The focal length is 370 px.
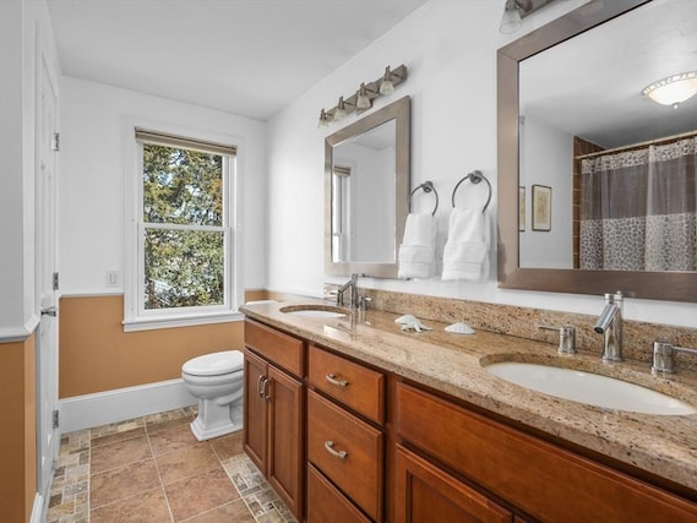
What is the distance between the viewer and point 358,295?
209 cm

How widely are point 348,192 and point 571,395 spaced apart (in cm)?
159

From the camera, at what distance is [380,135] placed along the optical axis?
200 centimetres

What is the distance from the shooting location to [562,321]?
1.23 m

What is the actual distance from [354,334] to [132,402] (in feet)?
7.21

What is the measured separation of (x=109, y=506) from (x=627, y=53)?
2709 millimetres

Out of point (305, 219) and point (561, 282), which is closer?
point (561, 282)

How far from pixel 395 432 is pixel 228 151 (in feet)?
8.90

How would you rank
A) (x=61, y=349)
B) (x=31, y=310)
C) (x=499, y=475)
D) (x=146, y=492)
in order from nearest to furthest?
(x=499, y=475)
(x=31, y=310)
(x=146, y=492)
(x=61, y=349)

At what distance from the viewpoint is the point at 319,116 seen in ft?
8.27

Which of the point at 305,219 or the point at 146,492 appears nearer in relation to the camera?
the point at 146,492

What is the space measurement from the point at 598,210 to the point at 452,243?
49 centimetres

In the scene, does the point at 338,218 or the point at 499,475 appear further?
the point at 338,218

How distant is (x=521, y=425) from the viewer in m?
0.75

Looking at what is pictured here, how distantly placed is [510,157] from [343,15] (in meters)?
1.14

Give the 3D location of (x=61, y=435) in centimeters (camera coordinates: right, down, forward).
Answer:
(-190, 115, 235)

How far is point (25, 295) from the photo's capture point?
1.25m

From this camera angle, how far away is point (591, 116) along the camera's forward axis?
3.90 ft

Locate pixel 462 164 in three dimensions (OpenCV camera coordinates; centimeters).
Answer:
(49, -41, 158)

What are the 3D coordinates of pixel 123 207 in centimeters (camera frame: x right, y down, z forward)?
(-165, -40, 262)

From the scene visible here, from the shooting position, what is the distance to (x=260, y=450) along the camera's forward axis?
182 centimetres

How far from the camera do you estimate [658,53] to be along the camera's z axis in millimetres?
1045

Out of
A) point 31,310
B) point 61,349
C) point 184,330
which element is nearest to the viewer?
point 31,310
